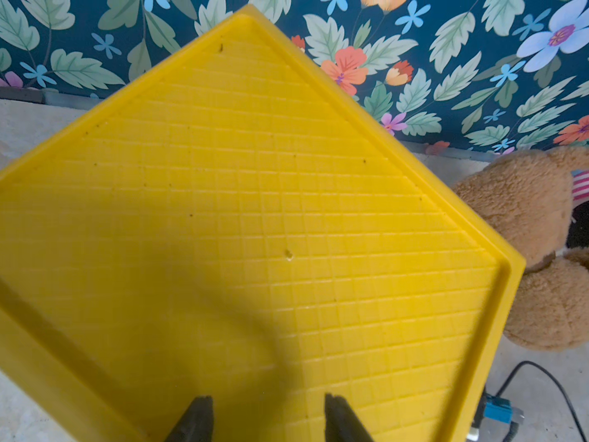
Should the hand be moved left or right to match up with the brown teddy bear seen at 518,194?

right

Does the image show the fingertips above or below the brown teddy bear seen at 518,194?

below

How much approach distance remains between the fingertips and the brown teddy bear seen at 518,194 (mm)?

roughly 251 mm

